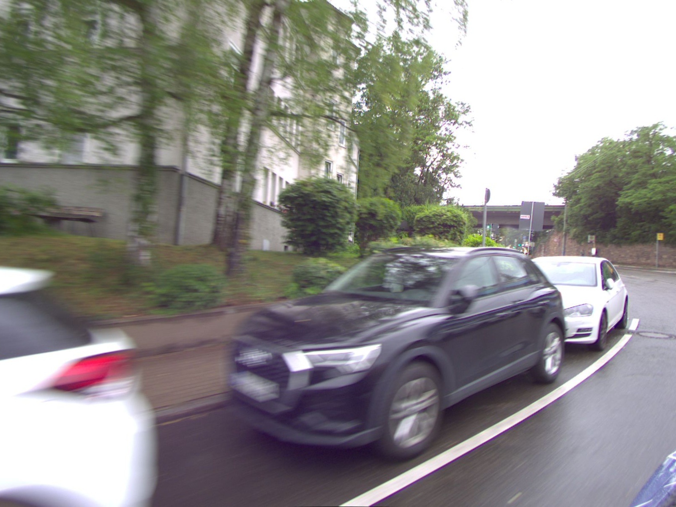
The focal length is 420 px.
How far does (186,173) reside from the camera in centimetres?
1068

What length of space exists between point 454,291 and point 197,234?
30.0 feet

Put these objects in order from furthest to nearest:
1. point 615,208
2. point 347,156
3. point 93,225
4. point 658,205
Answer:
point 615,208
point 658,205
point 93,225
point 347,156

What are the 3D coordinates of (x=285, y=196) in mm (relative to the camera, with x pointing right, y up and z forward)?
(-1310, 1391, 10552)

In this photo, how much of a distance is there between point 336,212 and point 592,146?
59.1 metres

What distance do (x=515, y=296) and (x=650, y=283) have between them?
65.4 feet

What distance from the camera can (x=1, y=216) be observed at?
740cm

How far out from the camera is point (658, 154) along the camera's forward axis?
134ft

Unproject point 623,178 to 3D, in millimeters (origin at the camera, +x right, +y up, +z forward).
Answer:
(31256, 7855, 45324)

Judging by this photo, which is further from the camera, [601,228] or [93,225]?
[601,228]

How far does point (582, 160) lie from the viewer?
56602 millimetres

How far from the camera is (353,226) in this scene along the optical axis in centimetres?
1080

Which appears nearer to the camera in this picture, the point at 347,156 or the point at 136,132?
the point at 136,132

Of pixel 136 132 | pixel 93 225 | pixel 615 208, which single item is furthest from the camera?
pixel 615 208

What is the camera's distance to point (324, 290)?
4558mm

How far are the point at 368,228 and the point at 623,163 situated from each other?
4808cm

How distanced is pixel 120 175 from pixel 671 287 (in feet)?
69.0

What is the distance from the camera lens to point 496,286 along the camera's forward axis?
4.27m

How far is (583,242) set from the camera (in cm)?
5856

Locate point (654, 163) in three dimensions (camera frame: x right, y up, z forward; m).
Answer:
(30.53, 8.33, 39.88)

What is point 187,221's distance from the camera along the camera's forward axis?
11.0 metres

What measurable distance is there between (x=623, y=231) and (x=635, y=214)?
2.61 metres

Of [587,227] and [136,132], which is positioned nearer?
[136,132]
